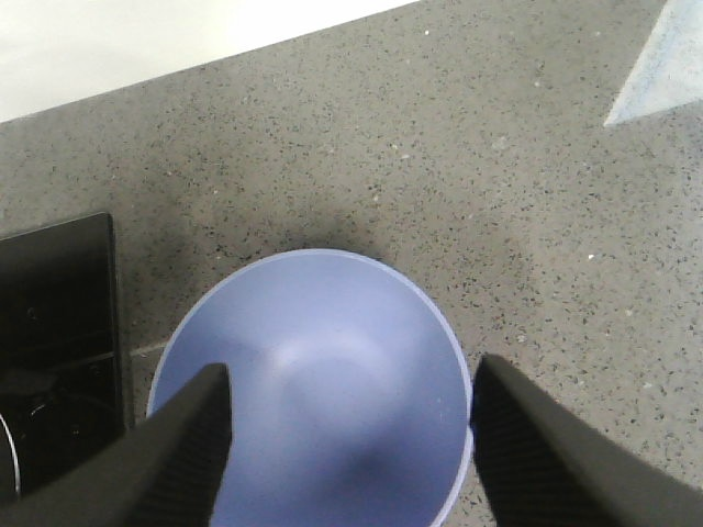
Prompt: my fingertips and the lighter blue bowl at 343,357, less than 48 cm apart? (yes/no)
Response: yes

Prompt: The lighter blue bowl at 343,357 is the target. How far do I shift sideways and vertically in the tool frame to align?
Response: left by 0.6 cm; down by 10.1 cm

